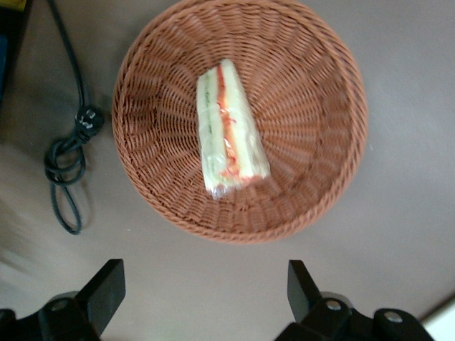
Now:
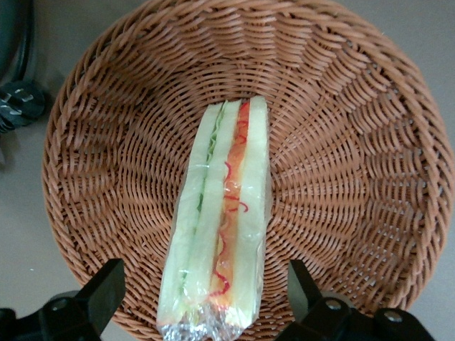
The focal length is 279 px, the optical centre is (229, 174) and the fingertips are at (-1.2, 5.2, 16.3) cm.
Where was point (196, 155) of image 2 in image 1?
[200, 106]
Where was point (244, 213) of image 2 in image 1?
[235, 124]
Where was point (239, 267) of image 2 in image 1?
[239, 148]
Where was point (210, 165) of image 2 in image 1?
[209, 108]
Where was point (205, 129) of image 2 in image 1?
[200, 90]
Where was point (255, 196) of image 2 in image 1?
[237, 113]
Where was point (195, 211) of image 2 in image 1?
[208, 133]
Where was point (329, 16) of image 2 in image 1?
out of view
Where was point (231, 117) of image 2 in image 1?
[213, 78]
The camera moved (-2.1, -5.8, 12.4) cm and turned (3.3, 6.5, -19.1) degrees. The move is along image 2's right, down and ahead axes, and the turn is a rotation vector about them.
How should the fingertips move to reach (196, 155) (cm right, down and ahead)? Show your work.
Match in image 1: (200, 106)
Lens distortion: small
Corrected for the turn = (200, 106) rotated by (-3.3, -6.5, 19.1) degrees = (190, 111)
Parallax in y = 111 - 155 = -44 px
Pixels from centre = 111 - 174 = -63 px
Depth = (focal length * move down - pixels from centre * move ahead) / parallax = (279 * (-5.8) - (-63) * 12.4) / (-44) = (-1618.2 - (-781.2)) / (-44) = -837 / (-44) = 19.0 cm
Right of the camera = (x - centre x) * depth / focal length = (196 - 229) * 19.0 / 279 = -2.2 cm
Down from the camera = (y - centre y) * depth / focal length = (155 - 174) * 19.0 / 279 = -1.3 cm
Offset = (right, down, depth) - fingertips = (-2.2, -1.3, 19.0) - (-1.2, 5.2, 16.3) = (-1.0, -6.5, 2.7) cm
Between the fingers? no
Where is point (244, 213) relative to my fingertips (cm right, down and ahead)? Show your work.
Match in image 1: (235, 124)
Lens distortion: small
Corrected for the turn = (235, 124) rotated by (-3.3, -6.5, 19.1) degrees = (217, 140)
Parallax in y = 140 - 213 = -73 px
Pixels from centre = 140 - 174 = -34 px
Depth = (focal length * move down - pixels from centre * move ahead) / parallax = (279 * (-5.8) - (-34) * 12.4) / (-73) = (-1618.2 - (-421.6)) / (-73) = -1196.6 / (-73) = 16.4 cm
Right of the camera = (x - centre x) * depth / focal length = (244 - 229) * 16.4 / 279 = 0.9 cm
Down from the camera = (y - centre y) * depth / focal length = (213 - 174) * 16.4 / 279 = 2.3 cm
Offset = (right, down, depth) - fingertips = (0.9, 2.3, 16.4) - (-1.2, 5.2, 16.3) = (2.1, -2.9, 0.1) cm
Between the fingers? no
